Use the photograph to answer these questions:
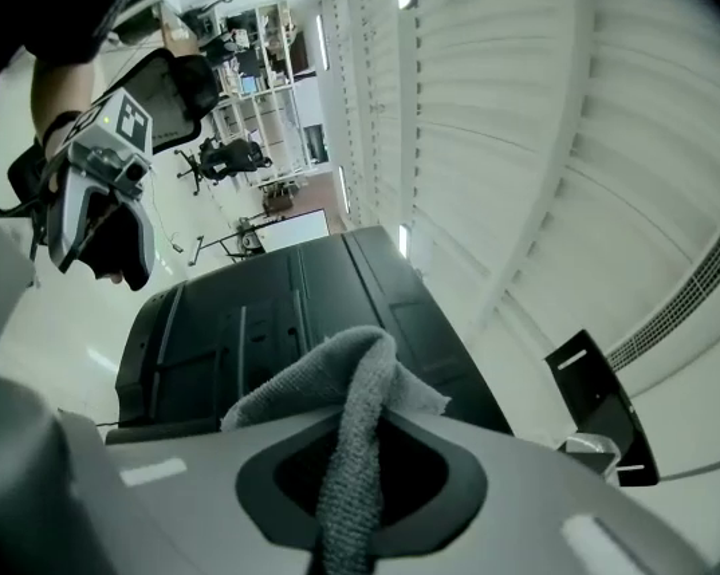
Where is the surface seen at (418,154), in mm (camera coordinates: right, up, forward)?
(693, 1624, 2193)

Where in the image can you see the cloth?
(343, 497)

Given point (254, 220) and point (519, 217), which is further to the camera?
point (254, 220)

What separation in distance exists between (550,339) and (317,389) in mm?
1825

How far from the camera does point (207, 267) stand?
2397 millimetres

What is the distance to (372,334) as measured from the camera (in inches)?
4.32

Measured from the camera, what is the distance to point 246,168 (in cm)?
237.2

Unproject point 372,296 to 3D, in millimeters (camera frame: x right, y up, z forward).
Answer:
(22, -17, 376)

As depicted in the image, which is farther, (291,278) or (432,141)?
(432,141)

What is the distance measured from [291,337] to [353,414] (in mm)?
167

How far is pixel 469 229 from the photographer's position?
1764 mm

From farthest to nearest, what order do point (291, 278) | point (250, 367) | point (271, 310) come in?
point (291, 278) → point (271, 310) → point (250, 367)

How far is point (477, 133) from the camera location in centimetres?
127.1

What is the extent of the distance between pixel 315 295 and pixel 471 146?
1867 millimetres

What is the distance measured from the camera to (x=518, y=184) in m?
1.090

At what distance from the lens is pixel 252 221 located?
4.346m

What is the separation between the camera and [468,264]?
191.8 cm

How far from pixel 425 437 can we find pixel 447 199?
2.339 m
